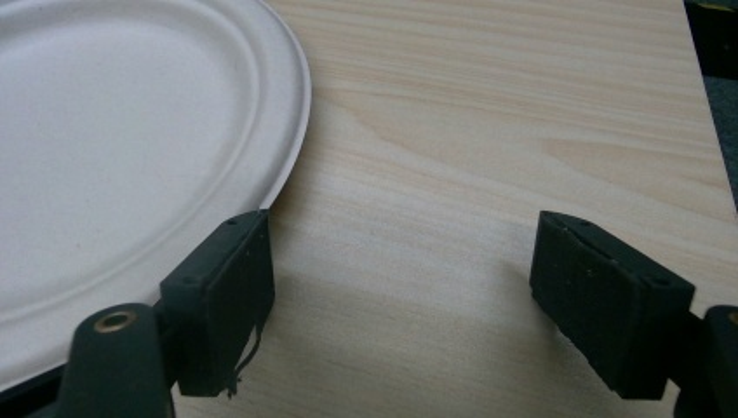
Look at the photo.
From where this photo was taken, how far away is point (550, 16)? Tell me briefly.
Answer:
Somewhere near 16.4 cm.
i need the depth for point (140, 239)
Tell me briefly.
Answer:
Somewhere near 10.9 cm.
Say which is nearer to the lens: point (94, 183) or point (37, 323). Tell me briefly.
Answer:
I'd say point (37, 323).
Estimate the distance between the camera and point (684, 103). Tell me briefly.
Answer:
13.8 cm.
